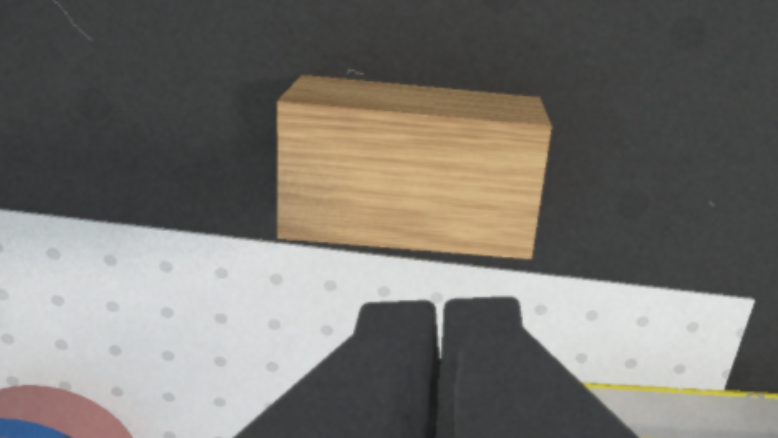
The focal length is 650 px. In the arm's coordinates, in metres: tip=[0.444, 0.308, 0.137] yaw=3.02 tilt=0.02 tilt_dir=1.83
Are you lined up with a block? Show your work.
Block: pixel (410, 166)
Going straight down, the gripper lands at: (450, 155)
Error right in the image ≈ -0.011 m
Error up in the image ≈ -0.002 m
Image right, in the arm's axes = (cos(yaw), sin(yaw)) = (cos(3.02), sin(3.02)) = (-0.993, 0.121)
Image up, in the arm's axes = (-sin(yaw), cos(yaw)) = (-0.121, -0.993)
Move = error right · image right + error up · image up = -0.011 · (-0.993, 0.121) + (-0.002) · (-0.121, -0.993) = (0.011, 0.001) m
Target = tip + move = (0.444, 0.308) + (0.011, 0.001) = (0.455, 0.309) m
Distance to move = √(0.011² + 0.001²) = 0.011 m
Lined up (within 0.02 m)? 0.011 < 0.02, so yes
